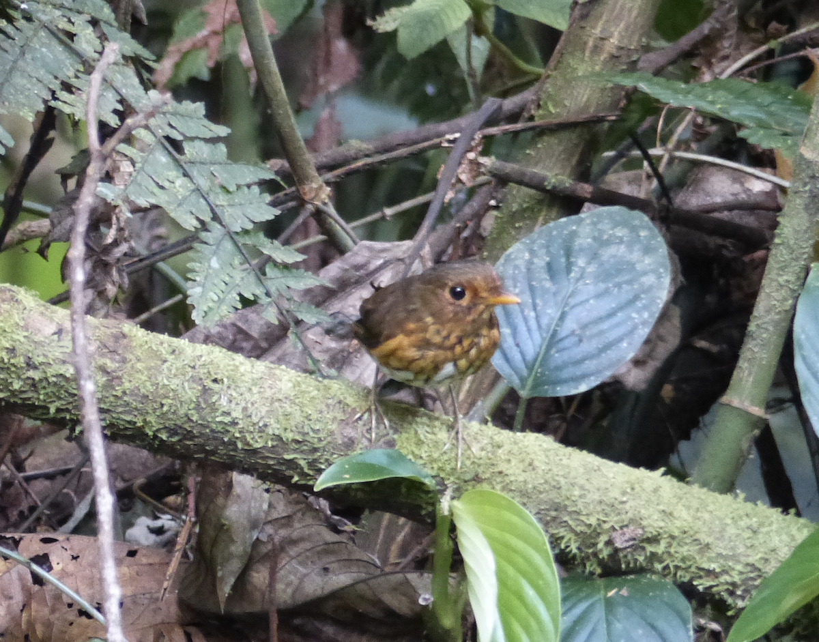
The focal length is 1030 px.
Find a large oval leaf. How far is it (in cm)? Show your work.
Pixel: (579, 301)
Edges: (515, 389), (643, 215)
Span in the image = √((643 - 515)² + (389 - 215)²) = 216 px
Real span ≈ 8.3 cm
Distance = focal length · real span / span in the image = 1030 · 8.3 / 216 = 39.6 cm
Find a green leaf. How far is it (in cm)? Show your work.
Pixel: (736, 106)
Edges: (606, 76), (806, 123)
Span in the image = √((806 - 606)² + (123 - 76)²) = 205 px
Real span ≈ 8.0 cm
Distance = focal length · real span / span in the image = 1030 · 8.0 / 205 = 40.2 cm
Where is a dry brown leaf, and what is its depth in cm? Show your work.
Pixel: (295, 559)
Edges: (199, 537), (418, 598)
Span in the image = √((418 - 199)² + (598 - 537)²) = 227 px
Real span ≈ 8.0 cm
Distance = focal length · real span / span in the image = 1030 · 8.0 / 227 = 36.3 cm
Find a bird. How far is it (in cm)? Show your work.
Pixel: (434, 327)
Edges: (372, 391), (496, 275)
Span in the image = √((496 - 372)² + (391 - 275)²) = 170 px
Real span ≈ 6.2 cm
Distance = focal length · real span / span in the image = 1030 · 6.2 / 170 = 37.6 cm
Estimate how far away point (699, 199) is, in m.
0.52
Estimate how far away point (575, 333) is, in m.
0.39
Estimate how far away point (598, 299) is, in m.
0.39
